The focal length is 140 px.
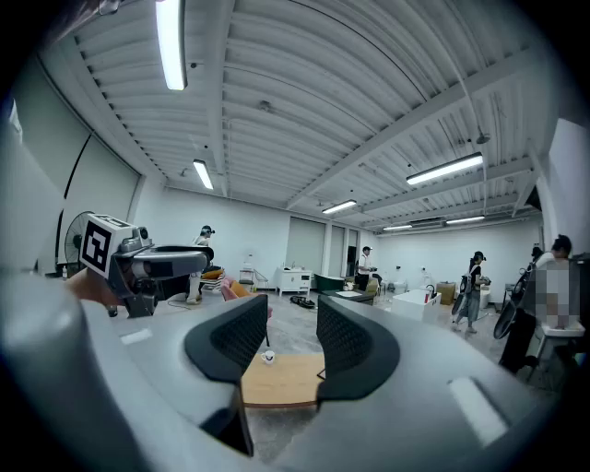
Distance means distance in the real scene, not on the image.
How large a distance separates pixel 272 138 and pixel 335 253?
4.706 m

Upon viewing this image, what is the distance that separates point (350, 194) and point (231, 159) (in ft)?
9.234

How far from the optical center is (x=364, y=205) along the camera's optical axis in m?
3.868

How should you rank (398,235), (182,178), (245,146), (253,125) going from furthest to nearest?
(398,235) → (182,178) → (245,146) → (253,125)

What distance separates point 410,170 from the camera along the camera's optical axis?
190.5cm

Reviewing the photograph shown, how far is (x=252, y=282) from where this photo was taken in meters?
3.583

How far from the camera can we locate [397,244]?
197.66 inches

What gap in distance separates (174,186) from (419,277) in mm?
8913

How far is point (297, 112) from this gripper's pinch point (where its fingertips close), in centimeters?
189.3

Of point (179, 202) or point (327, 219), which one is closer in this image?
point (179, 202)

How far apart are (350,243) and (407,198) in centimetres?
307.5

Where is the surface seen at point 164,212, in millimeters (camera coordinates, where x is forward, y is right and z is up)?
(3286, -3892, 601)

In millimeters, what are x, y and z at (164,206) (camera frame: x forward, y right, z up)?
(3291, -3915, 773)

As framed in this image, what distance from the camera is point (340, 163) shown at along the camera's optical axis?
2.076 metres

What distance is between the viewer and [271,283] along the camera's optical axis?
4.345 m

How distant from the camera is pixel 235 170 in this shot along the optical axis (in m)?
2.704

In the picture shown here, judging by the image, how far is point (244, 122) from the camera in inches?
58.07

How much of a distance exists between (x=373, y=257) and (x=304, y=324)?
4.868 meters

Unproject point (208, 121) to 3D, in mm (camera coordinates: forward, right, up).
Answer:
(1233, -1005, 1320)

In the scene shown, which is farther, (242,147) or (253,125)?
(242,147)

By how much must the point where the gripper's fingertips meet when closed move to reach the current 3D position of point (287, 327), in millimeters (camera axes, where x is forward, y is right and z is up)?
(2105, -107, -1662)

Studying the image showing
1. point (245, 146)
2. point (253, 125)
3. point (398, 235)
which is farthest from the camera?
point (398, 235)

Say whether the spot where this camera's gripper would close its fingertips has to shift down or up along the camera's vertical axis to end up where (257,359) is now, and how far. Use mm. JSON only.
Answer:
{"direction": "down", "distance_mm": 969}

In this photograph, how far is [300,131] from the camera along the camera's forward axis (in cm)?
161.8

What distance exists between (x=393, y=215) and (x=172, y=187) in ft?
24.116

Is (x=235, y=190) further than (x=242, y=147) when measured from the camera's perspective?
Yes

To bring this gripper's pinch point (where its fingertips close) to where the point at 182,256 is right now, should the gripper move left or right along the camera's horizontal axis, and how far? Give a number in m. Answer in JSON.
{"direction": "left", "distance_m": 0.136}
